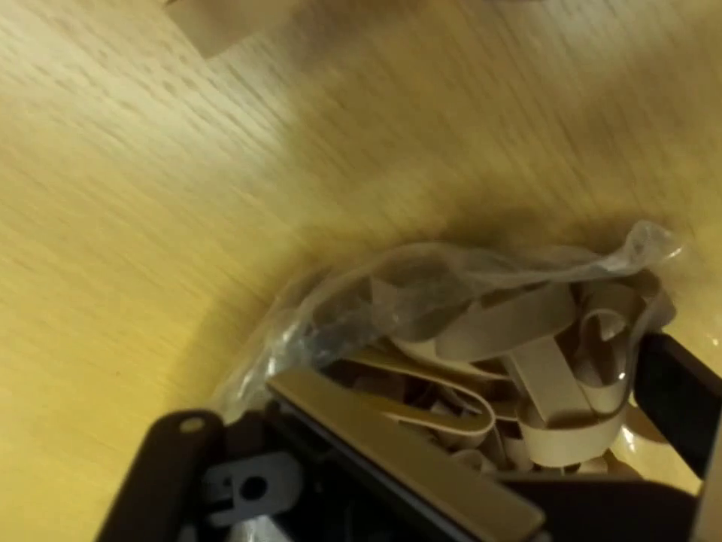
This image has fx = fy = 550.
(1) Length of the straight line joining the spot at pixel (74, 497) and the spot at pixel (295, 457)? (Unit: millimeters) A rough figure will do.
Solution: 262 mm
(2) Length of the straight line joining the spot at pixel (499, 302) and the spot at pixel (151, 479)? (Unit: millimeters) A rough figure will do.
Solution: 96 mm
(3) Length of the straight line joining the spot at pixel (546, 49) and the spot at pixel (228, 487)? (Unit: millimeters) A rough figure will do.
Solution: 120 mm
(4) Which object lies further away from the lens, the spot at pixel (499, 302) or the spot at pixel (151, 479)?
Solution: the spot at pixel (499, 302)
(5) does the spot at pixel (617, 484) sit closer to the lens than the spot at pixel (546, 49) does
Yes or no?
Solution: yes
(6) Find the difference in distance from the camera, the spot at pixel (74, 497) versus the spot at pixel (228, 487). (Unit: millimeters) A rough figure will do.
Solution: 198 mm
